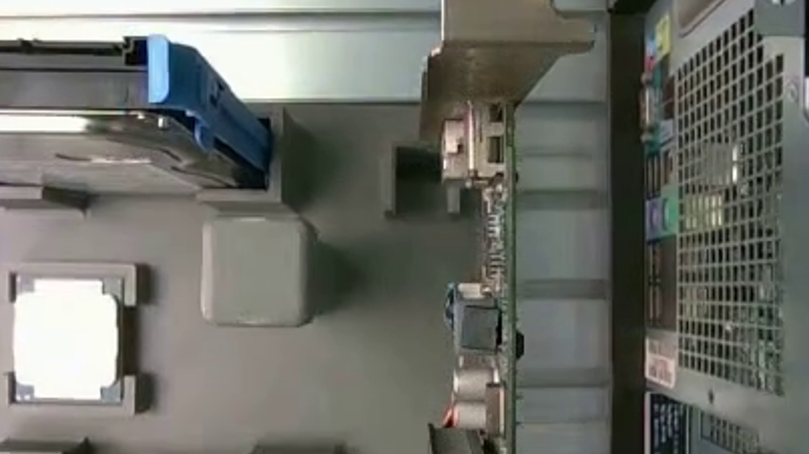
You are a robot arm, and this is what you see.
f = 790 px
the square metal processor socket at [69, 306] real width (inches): 1.8
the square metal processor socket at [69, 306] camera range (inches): 13.0
